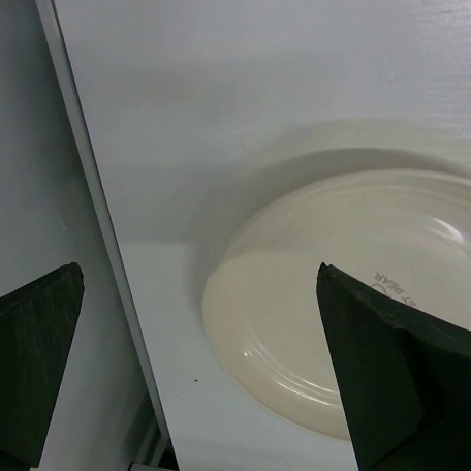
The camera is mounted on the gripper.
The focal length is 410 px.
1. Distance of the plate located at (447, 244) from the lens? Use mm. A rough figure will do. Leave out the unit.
209
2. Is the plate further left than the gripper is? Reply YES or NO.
NO
